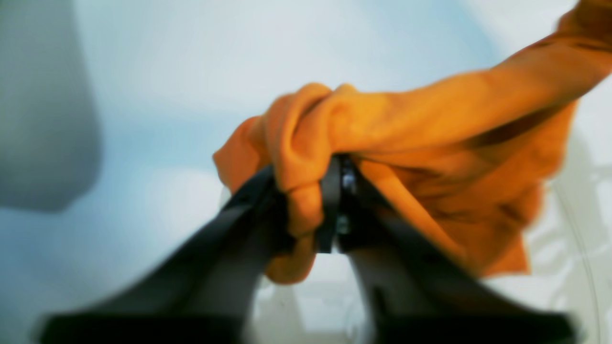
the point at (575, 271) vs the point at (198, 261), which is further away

The point at (575, 271).

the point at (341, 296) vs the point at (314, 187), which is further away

The point at (341, 296).

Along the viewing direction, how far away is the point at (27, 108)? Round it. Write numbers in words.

Twenty-six centimetres.

